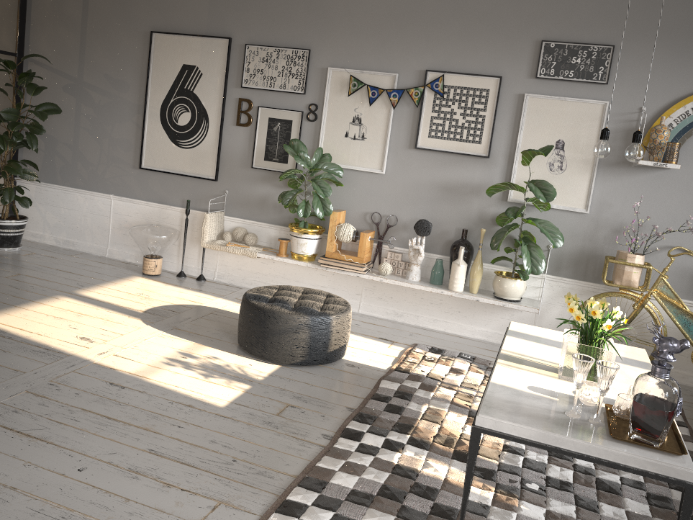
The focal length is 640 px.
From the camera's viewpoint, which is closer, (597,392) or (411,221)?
(597,392)

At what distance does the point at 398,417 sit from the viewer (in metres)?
3.37

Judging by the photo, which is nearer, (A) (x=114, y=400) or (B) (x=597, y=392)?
(B) (x=597, y=392)

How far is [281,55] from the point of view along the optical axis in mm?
5198

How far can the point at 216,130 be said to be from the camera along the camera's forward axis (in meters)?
5.49

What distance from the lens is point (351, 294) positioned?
209 inches

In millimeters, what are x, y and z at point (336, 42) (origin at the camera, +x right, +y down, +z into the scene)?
(-81, -1753, 5052)

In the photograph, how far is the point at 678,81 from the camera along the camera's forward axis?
4.32 m

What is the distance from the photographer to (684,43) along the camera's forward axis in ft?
14.0

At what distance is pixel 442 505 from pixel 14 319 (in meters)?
2.98

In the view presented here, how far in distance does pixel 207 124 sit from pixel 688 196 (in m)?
3.82

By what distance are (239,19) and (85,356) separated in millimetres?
3124

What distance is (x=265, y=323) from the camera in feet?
12.7

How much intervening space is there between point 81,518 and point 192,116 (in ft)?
13.0

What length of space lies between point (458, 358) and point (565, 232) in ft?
4.12

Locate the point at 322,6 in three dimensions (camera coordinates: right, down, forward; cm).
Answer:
(-19, -205, 504)

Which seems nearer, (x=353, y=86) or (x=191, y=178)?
(x=353, y=86)

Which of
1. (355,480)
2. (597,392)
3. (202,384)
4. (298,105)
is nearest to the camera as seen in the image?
(597,392)

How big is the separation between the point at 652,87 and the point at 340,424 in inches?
124

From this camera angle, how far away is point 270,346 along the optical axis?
388 cm

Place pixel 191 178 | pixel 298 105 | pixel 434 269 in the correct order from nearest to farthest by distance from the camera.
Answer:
pixel 434 269 → pixel 298 105 → pixel 191 178

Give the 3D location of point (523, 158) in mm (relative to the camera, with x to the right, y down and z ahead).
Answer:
(1258, -724, 4502)

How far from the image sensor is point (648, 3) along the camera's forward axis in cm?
430
